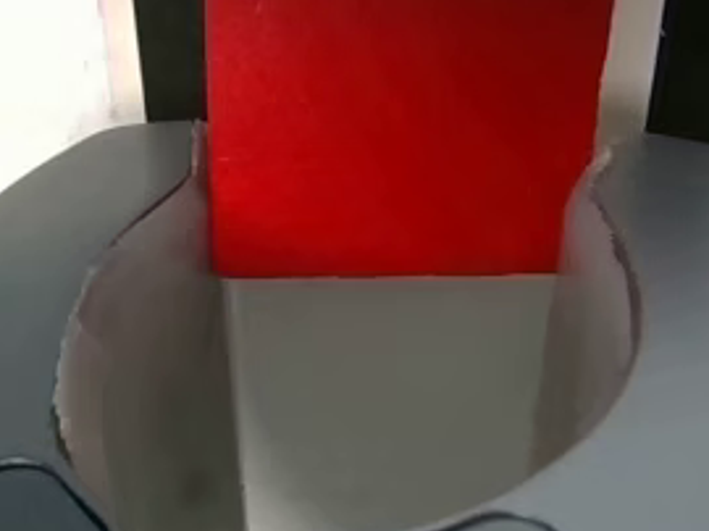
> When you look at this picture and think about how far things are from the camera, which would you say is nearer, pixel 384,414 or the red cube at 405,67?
The red cube at 405,67
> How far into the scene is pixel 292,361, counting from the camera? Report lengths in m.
0.187 m
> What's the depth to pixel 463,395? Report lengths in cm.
19.0 cm
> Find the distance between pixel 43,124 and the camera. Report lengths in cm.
16.4 cm
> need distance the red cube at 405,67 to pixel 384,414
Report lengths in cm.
9.0 cm
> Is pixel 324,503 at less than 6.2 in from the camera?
No
